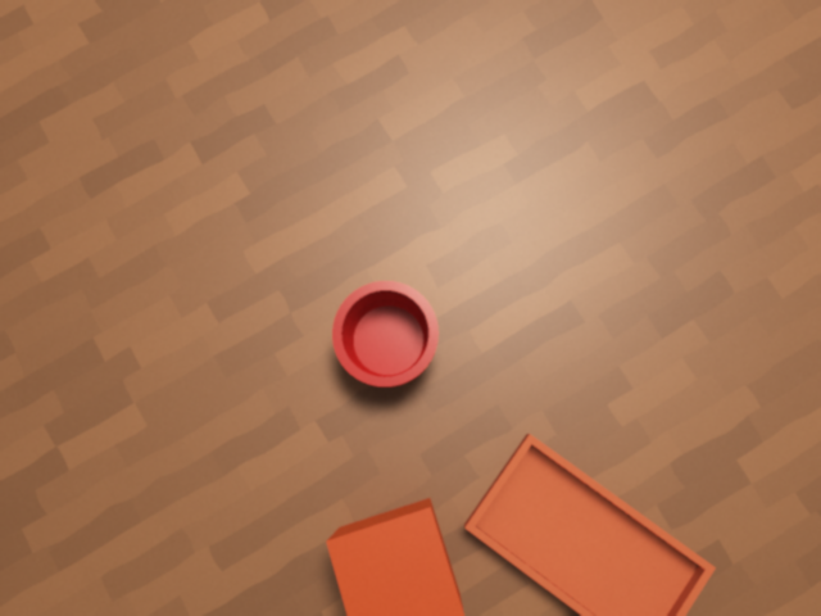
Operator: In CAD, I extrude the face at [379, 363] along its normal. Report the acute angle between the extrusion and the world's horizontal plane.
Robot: 89 degrees
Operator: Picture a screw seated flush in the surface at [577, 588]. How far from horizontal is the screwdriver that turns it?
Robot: 90 degrees
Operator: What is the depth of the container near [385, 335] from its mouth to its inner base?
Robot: 1.1 inches
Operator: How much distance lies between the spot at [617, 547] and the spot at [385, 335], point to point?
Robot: 5.8 inches
